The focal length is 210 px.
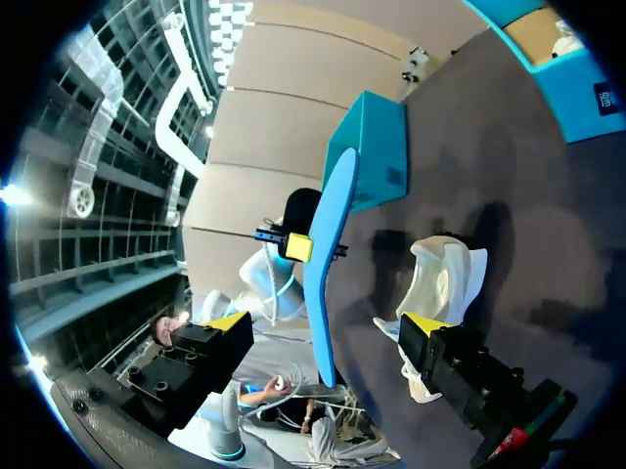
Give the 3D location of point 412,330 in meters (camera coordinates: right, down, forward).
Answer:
(0.044, 0.047, 0.092)

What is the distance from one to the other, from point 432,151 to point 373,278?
15.43 inches

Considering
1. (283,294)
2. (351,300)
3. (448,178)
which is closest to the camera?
(448,178)

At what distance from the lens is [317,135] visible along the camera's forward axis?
6.071ft

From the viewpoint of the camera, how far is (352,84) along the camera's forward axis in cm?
164.1

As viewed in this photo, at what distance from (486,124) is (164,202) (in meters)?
6.884

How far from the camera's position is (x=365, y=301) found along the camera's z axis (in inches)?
24.67

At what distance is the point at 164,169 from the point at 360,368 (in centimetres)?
680.1

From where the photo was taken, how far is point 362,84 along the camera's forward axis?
1.652 meters

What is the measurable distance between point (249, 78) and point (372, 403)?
95.95 inches

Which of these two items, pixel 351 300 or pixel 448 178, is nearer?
pixel 448 178

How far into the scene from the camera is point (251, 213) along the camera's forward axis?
169.1 cm

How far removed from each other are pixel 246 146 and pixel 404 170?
1763 millimetres

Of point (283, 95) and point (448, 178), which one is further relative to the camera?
point (283, 95)

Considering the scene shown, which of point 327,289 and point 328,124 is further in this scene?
point 328,124

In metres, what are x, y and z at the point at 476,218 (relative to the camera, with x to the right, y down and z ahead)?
(0.250, -0.037, 0.277)

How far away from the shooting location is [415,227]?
44.4cm

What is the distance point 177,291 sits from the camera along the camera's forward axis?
5.840 metres

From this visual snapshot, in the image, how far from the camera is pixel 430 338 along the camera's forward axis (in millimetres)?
73

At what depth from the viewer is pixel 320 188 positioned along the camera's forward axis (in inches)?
78.74

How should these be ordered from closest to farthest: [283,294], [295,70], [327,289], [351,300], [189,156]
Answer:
[283,294], [351,300], [327,289], [295,70], [189,156]

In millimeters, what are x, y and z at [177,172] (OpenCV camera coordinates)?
(-4372, -1997, 4644)

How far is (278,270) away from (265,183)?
159.6 centimetres
